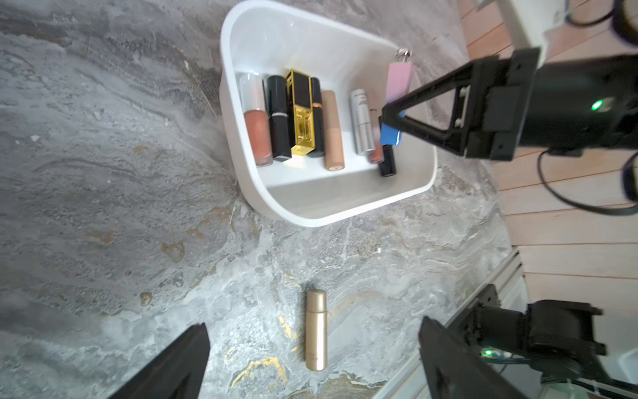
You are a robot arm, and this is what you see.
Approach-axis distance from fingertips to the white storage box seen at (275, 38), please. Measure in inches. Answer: 6.8 in ahead.
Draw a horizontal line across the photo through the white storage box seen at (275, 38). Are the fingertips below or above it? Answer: The fingertips appear below the white storage box seen at (275, 38) in the photo.
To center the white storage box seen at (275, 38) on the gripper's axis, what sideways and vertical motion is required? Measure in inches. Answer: Aligning the claw with the white storage box seen at (275, 38) in the gripper frame takes 1.3 in left and 4.8 in up.
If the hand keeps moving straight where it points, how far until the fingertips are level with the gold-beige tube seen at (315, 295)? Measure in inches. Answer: Roughly 3.5 in ahead of the tips.
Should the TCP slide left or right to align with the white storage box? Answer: Going by the photo, left.
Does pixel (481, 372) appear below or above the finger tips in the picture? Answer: Pixel (481, 372) appears below the finger tips in the picture.
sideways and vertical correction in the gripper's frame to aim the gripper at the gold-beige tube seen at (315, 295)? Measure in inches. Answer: To center the gold-beige tube seen at (315, 295) on the tool axis, the gripper moves 0.1 in right and 3.1 in down.
